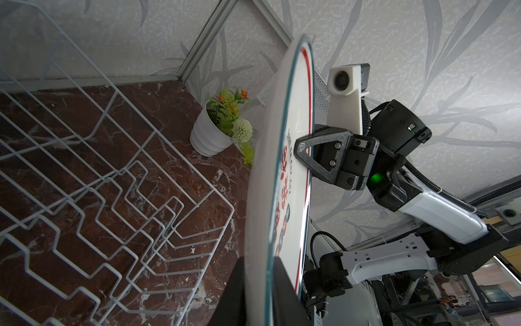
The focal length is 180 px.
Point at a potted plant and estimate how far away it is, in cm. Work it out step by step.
Location: (219, 129)
Edges: (197, 117), (252, 128)
Size in the image = √((252 − 197)² + (128 − 117)²) = 56 px
Actual size ≈ 15.1 cm
Depth = focal length × actual size / size in the image = 180 × 15.1 / 56 = 48.5 cm
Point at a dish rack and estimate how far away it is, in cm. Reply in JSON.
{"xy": [89, 223], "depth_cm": 28.2}
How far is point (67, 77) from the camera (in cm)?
38.3
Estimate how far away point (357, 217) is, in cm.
79.6
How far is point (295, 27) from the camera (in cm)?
59.3
